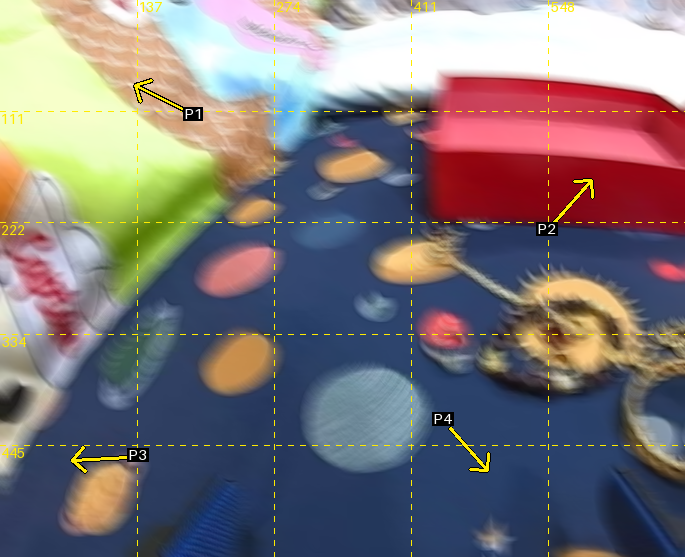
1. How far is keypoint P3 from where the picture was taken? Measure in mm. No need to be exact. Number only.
172
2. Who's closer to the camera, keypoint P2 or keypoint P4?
keypoint P4
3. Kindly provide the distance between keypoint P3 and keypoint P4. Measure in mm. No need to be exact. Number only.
188
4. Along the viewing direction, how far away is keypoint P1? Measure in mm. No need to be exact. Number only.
345
